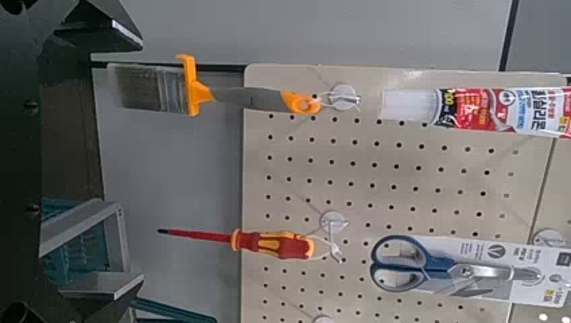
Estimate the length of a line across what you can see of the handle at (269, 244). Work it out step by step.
Actual span ≈ 9.8 cm
Edges: (231, 242), (313, 247)
Span in pixels = √((313 − 231)² + (247 − 242)²) = 82 px
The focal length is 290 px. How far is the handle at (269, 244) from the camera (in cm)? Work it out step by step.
Distance from the camera = focal length × actual span / span in pixels = 290 × 9.8 / 82 = 34.7 cm
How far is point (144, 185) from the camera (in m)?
0.48
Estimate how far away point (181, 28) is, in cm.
42.8
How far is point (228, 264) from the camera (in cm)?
49.4
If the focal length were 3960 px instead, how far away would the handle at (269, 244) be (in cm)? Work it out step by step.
Distance from the camera = focal length × actual span / span in pixels = 3960 × 9.8 / 82 = 473.3 cm
